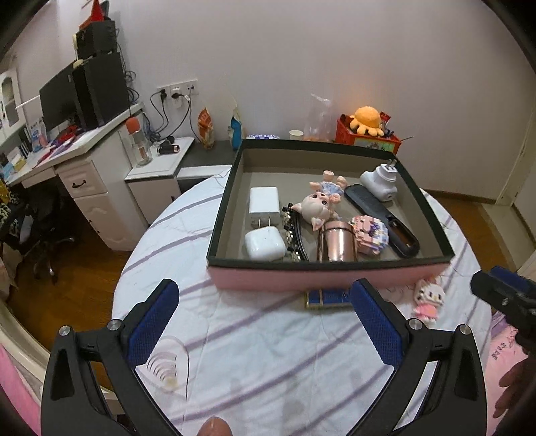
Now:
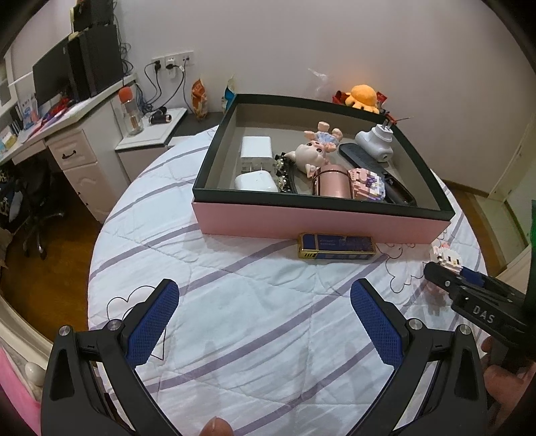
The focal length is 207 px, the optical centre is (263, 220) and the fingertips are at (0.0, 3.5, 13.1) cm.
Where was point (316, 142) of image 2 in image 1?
[321, 194]
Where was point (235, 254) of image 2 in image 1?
[247, 309]
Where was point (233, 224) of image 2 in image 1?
[245, 284]
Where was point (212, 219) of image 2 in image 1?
[225, 280]
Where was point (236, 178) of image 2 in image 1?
[246, 235]
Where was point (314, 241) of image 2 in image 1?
[319, 297]
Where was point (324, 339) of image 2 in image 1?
[325, 380]
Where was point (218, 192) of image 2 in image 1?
[229, 261]
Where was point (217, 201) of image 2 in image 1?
[229, 266]
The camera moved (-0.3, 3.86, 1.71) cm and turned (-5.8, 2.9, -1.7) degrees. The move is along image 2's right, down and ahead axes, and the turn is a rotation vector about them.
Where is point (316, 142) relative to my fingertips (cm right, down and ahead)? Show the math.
In image 1: (321, 194)
Lens distortion: too large to triangulate
Depth ~ 23.7 cm
Right of the camera ~ 6.6 cm
Down from the camera ~ -9.6 cm
Offset = (right, down, depth) - fingertips = (6.6, -9.6, 23.7) - (0.0, 3.5, 13.1) = (6.6, -13.1, 10.6) cm
Would closing now pinch that exact spot? no
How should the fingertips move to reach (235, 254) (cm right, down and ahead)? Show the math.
In image 1: (247, 309)
Lens distortion: too large to triangulate
Depth ~ 18.9 cm
Right of the camera = (x - centre x) * depth / focal length = (235 - 263) * 18.9 / 207 = -2.6 cm
Down from the camera = (y - centre y) * depth / focal length = (254 - 220) * 18.9 / 207 = 3.1 cm
Offset = (right, down, depth) - fingertips = (-2.6, 3.1, 18.9) - (0.0, 3.5, 13.1) = (-2.6, -0.4, 5.8) cm
Would closing now pinch that exact spot? no
